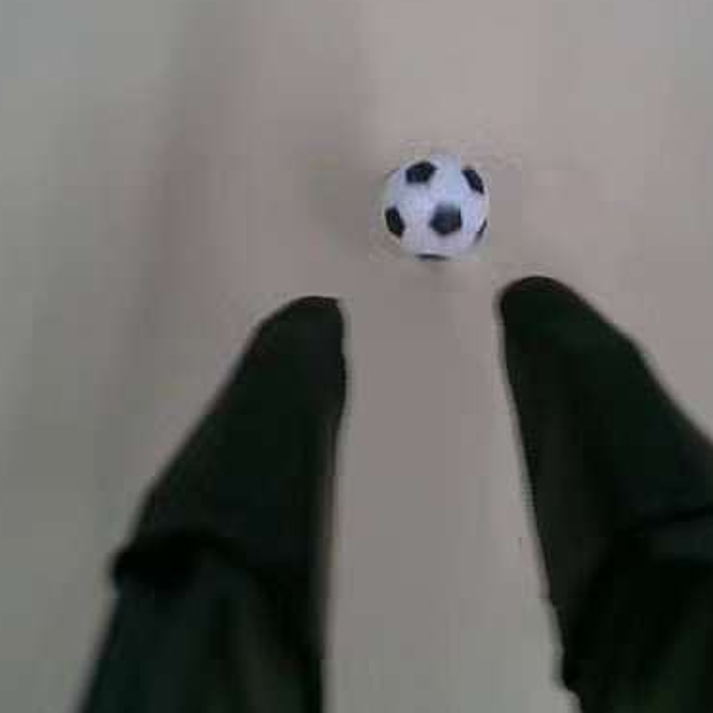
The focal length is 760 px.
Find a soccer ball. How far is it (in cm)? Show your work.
Location: (434, 199)
Edges: (435, 153), (435, 259)
Apparent span = 259 - 153 = 106 px
Physical span ≈ 2.7 cm
Distance = focal length · physical span / apparent span = 760 · 2.7 / 106 = 19.4 cm
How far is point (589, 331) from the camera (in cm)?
8.0
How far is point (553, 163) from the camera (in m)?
0.205
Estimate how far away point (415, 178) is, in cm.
18.4
